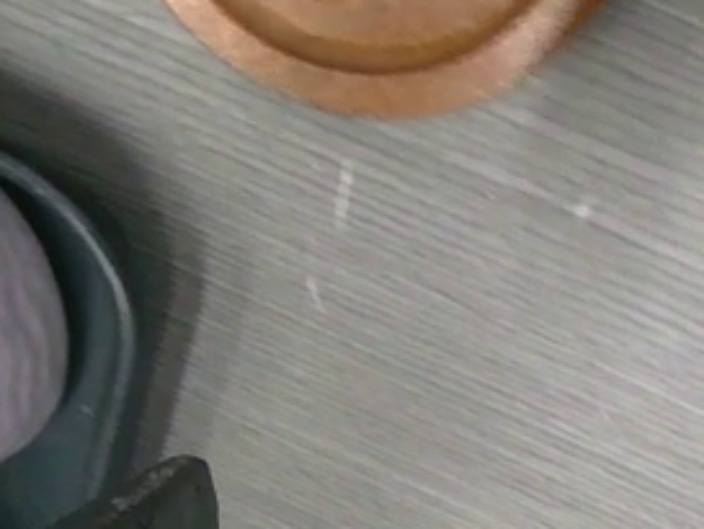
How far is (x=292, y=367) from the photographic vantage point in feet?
0.902

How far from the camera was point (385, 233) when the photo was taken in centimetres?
25.0

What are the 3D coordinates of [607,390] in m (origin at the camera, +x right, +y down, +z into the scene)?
(0.057, 0.028, 0.243)

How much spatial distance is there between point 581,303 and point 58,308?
0.422ft

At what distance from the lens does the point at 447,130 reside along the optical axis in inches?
9.23

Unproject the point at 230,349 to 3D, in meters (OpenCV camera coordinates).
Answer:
(-0.028, 0.021, 0.281)

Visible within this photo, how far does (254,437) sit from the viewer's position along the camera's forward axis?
0.289 metres

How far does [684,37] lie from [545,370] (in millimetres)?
80

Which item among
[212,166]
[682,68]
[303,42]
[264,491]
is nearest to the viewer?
[682,68]

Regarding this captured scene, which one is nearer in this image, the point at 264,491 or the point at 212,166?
the point at 212,166

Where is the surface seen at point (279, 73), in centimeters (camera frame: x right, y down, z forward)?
(-1.3, -3.8, 23.2)

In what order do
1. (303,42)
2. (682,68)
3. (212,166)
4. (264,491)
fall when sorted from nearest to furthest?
(682,68)
(303,42)
(212,166)
(264,491)

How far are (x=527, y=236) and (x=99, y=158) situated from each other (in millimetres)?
102

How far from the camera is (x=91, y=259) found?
0.841ft

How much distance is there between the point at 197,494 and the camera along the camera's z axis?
146 millimetres

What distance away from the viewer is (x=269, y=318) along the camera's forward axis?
27.2 cm

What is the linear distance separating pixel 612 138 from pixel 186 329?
118mm

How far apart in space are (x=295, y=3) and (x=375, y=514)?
0.129 meters

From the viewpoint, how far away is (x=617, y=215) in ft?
0.741

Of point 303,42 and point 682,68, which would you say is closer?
point 682,68

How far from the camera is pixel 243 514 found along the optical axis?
30.2cm

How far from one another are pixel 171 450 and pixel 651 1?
0.171 meters
